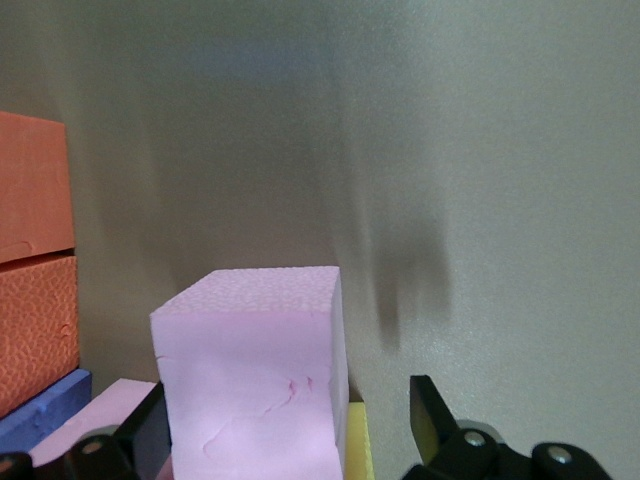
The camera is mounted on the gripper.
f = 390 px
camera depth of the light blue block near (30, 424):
16 centimetres
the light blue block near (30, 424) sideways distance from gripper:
11 centimetres left
